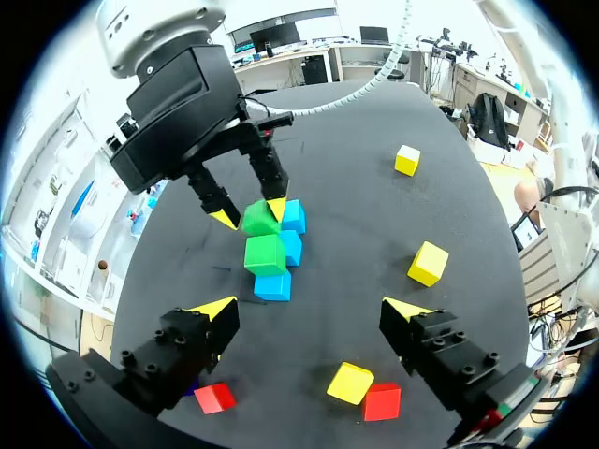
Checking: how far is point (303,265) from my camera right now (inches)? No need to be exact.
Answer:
Roughly 9 inches.
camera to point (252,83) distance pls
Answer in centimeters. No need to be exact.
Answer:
About 243 centimeters from the camera.
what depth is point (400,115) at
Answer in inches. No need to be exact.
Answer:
Close to 14 inches.
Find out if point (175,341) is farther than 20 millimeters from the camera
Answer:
Yep
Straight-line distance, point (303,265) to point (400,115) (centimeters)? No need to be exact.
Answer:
roughly 39 centimeters
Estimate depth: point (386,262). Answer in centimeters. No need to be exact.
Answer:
20 centimeters from the camera.
